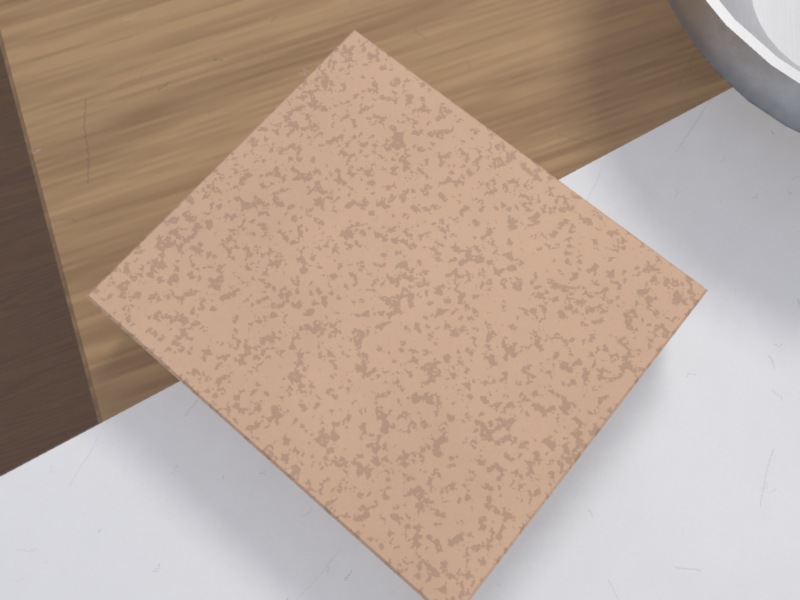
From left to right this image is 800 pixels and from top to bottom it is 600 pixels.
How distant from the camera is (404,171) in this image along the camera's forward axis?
0.747 feet

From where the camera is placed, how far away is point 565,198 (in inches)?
8.87

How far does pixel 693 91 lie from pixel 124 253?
20.0 centimetres

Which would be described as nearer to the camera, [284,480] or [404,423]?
[404,423]

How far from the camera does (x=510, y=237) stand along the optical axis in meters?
0.222

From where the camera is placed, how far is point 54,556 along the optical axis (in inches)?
9.10

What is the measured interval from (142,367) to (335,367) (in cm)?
7.3

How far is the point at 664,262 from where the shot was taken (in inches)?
8.66

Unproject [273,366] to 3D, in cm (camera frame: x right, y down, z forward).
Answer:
(-3.3, 1.8, 21.1)

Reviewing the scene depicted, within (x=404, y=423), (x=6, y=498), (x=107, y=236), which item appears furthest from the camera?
(x=107, y=236)

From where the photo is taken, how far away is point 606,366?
211 mm

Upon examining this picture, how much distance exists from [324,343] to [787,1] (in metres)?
0.208

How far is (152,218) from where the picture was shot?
0.861 ft

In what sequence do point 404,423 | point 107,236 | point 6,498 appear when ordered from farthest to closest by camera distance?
point 107,236, point 6,498, point 404,423

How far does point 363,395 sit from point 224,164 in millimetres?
78

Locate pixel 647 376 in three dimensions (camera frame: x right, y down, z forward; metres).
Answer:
(0.077, 0.024, 0.247)

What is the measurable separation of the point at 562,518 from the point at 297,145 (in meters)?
0.133

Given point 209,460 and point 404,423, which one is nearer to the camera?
point 404,423

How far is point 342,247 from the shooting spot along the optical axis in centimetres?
22.1

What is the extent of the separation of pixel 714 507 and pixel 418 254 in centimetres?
11.6

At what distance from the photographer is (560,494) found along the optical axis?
237 millimetres

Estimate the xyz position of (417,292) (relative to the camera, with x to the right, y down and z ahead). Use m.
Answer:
(0.005, -0.002, 0.217)
